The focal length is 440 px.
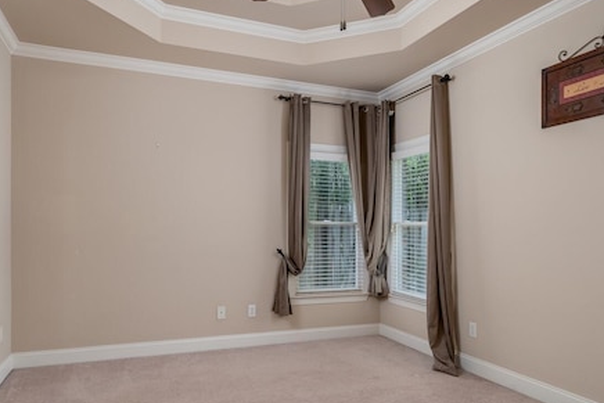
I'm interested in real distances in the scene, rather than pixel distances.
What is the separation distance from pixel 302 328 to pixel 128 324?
1.81 meters

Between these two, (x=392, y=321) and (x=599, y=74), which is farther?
(x=392, y=321)

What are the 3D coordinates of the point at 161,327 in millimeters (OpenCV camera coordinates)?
(-1377, 1240, 4180)

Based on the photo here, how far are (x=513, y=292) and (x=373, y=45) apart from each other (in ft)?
8.06

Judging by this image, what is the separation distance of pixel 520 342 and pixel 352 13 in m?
3.03

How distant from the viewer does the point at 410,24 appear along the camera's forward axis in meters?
3.87

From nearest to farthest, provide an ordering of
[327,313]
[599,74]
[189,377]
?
1. [599,74]
2. [189,377]
3. [327,313]

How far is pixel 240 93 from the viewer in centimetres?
465

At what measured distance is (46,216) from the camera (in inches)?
152

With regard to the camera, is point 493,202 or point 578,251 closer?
point 578,251

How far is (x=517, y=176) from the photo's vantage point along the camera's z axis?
3.44 metres

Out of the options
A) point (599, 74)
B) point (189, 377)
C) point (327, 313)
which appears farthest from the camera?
point (327, 313)

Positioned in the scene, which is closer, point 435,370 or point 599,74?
point 599,74

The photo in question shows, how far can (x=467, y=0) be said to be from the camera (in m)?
3.23

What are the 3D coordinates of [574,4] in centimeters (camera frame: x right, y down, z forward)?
(182, -130, 304)

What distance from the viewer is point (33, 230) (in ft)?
12.5

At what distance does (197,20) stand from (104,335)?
2.98 metres

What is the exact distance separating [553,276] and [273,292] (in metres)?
2.64

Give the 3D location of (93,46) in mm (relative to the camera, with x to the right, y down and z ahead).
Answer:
(-1824, -1345, 3892)

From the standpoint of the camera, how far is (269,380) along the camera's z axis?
138 inches

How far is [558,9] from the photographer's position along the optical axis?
3.13m

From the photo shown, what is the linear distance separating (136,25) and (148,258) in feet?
6.73

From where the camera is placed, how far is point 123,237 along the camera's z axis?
411 centimetres
